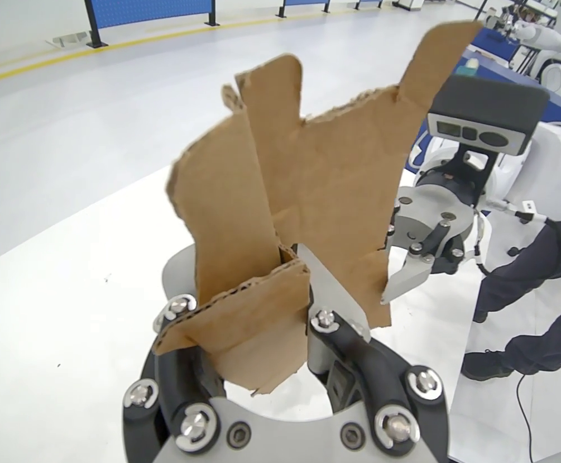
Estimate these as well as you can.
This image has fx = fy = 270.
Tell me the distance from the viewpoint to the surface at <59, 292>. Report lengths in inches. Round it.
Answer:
It's 13in away.
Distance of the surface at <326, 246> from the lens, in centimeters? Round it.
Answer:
About 14cm from the camera.
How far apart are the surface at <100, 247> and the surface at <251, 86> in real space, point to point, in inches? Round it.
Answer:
approx 16in
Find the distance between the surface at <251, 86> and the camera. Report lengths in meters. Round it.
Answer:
Maybe 0.08m.
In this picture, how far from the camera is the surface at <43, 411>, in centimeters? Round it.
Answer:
Somewhere near 25cm.
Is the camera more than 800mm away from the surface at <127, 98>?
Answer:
yep
